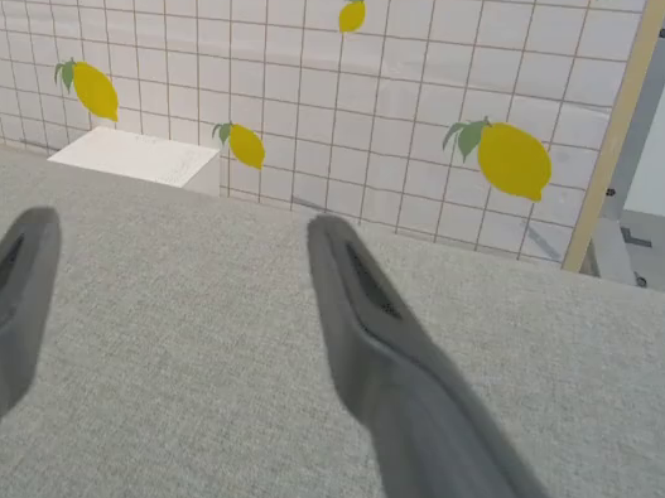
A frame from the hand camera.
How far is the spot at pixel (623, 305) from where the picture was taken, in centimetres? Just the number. 31.5
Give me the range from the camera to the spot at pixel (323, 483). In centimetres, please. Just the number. 19.9
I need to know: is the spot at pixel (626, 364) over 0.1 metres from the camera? Yes
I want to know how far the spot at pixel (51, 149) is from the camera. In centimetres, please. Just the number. 98.3
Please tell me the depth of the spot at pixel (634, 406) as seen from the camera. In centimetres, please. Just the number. 25.3
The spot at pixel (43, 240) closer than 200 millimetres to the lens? Yes
